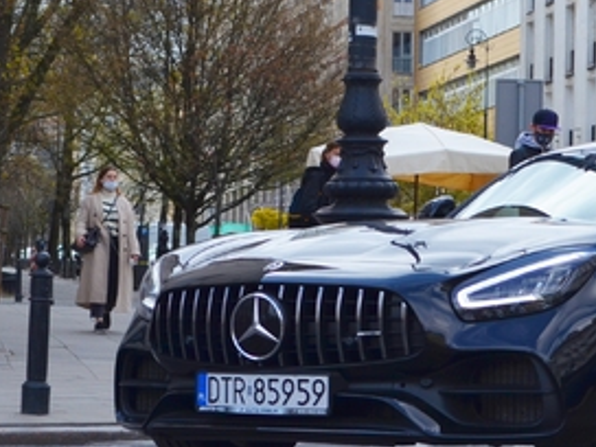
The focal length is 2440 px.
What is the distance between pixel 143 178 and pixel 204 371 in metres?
42.9

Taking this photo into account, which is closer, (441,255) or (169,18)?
(441,255)

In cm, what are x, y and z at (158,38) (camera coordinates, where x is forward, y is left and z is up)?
(4565, 259, 345)

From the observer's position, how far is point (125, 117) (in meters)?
45.7

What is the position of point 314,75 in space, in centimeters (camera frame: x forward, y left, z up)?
(4631, -31, 280)

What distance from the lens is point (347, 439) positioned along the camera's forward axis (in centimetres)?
818

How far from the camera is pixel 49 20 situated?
4404 centimetres

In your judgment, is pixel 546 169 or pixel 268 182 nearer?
pixel 546 169

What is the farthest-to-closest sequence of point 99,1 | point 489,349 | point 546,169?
point 99,1, point 546,169, point 489,349

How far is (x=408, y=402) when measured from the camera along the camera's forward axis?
8.06m

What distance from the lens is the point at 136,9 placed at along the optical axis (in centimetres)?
4523

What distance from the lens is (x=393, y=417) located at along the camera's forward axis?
8.08 metres

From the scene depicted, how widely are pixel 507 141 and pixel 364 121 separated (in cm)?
749

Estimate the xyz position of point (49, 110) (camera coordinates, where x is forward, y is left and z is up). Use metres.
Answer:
(48.90, 4.95, 2.25)

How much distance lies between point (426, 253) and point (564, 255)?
48 centimetres

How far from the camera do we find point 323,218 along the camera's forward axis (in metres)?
17.6

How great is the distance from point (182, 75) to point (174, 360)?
36841mm

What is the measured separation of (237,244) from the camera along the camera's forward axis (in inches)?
351

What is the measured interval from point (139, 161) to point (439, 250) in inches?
1568

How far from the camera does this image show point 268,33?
45.3 m

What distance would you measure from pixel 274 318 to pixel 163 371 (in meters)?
0.65

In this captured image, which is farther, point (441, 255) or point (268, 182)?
point (268, 182)

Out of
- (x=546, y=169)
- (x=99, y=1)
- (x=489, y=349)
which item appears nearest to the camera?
(x=489, y=349)
